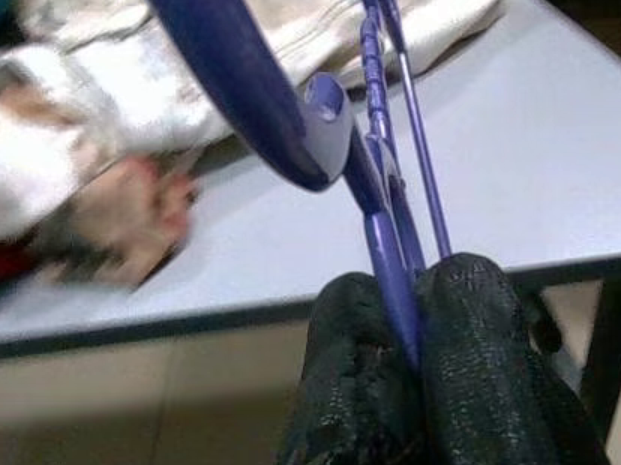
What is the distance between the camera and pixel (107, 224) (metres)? 0.309
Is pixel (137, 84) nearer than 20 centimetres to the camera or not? Nope.
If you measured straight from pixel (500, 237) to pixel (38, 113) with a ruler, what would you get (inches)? 9.7
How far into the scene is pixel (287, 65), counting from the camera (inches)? 15.2
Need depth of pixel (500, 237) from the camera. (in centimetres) 31.7
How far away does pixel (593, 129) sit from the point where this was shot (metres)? 0.388
